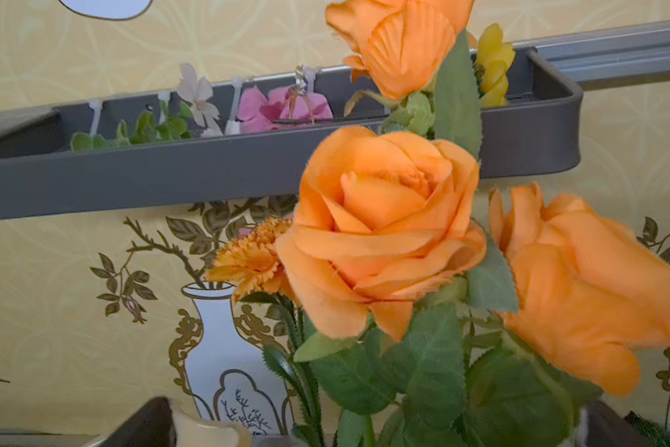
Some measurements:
Prompt: Under 2 cm from my fingertips to the orange fabric rose at (381,239)?
Response: No

